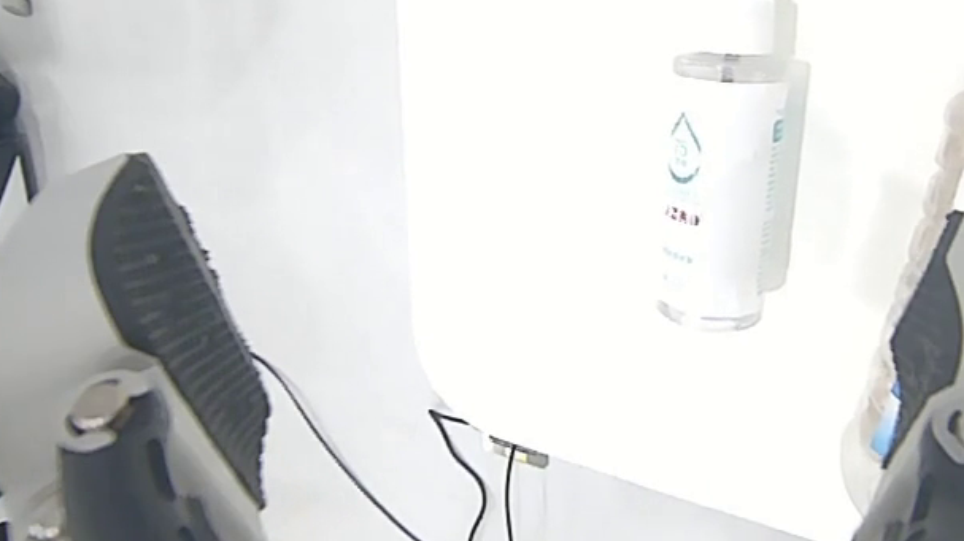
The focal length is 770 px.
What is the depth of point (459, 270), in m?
0.360
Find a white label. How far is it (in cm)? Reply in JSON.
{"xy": [723, 124], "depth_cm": 24.8}
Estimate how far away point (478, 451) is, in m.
1.215
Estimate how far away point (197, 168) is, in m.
1.376
